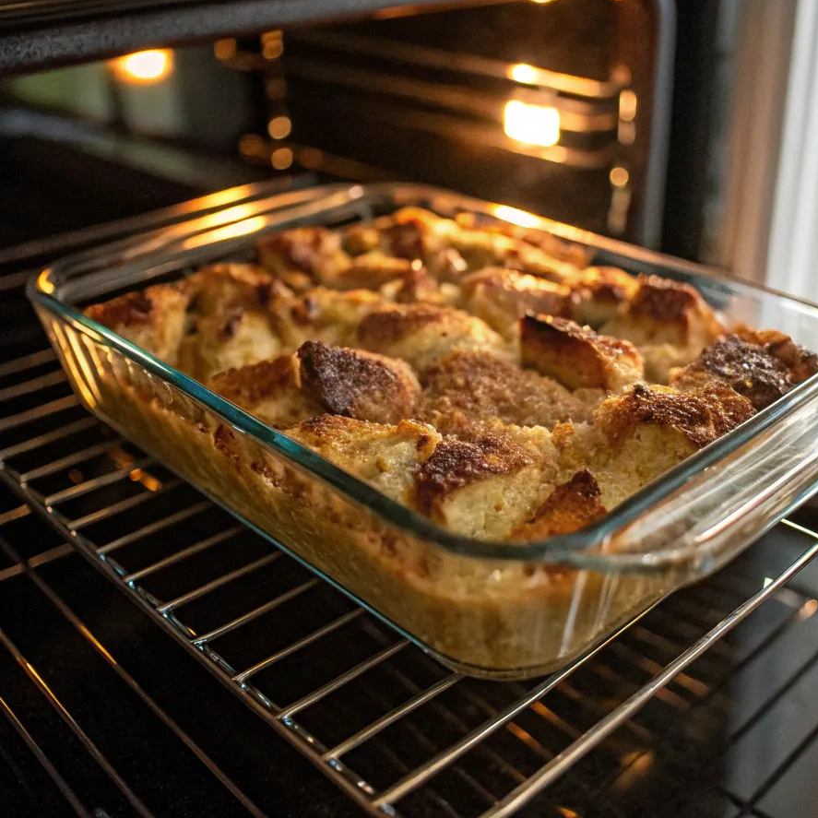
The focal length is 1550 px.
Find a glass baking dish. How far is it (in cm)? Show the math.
Position in the image: (410, 548)
Endpoints: (67, 370), (800, 502)
Size in pixels = √((800 - 67)² + (502 - 370)²) = 745 px
Actual size ≈ 33.4 cm
Depth = focal length · actual size / size in pixels = 1550 · 33.4 / 745 = 69.5 cm
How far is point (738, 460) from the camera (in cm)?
67.5
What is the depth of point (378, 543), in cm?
66.8
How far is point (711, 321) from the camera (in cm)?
84.4
